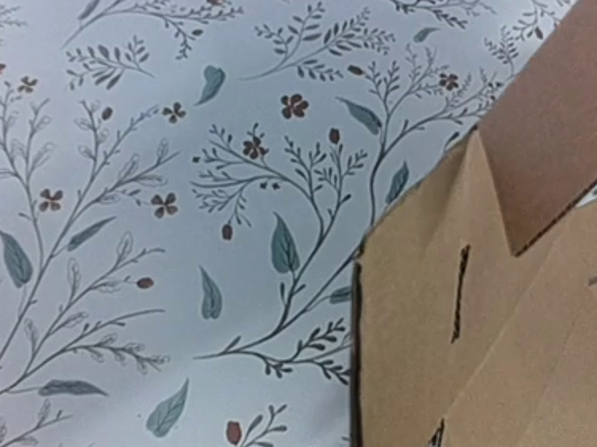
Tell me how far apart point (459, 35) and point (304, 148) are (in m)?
0.146

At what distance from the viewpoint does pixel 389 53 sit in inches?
13.06

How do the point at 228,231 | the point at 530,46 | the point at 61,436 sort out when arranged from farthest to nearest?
the point at 530,46 > the point at 228,231 > the point at 61,436

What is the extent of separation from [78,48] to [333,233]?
0.617 feet

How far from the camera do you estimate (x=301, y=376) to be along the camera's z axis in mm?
261

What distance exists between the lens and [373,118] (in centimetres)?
31.4

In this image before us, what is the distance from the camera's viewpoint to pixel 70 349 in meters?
0.248

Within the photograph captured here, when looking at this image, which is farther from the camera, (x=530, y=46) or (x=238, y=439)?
(x=530, y=46)

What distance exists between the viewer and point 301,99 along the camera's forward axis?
310 millimetres

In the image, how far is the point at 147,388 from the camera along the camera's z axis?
0.248 meters

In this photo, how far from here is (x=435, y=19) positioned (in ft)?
1.141

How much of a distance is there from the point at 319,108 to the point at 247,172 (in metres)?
0.059

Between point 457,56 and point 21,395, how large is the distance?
329mm

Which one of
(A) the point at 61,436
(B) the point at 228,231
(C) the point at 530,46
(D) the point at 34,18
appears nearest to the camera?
(A) the point at 61,436

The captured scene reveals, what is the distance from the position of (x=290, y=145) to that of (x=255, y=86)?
0.140 ft

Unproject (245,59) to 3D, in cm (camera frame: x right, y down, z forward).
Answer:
(-3.2, -9.7, 31.3)

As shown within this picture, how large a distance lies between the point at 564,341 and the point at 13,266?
293mm

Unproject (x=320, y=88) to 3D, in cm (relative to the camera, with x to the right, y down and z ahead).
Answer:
(1.3, -8.0, 31.4)

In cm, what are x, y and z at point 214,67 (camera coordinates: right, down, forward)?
(-5.1, -9.1, 30.8)

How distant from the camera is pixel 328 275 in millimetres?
279

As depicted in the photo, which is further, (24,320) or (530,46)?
(530,46)

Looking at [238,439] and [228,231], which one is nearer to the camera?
[238,439]

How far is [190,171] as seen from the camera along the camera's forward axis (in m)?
0.286
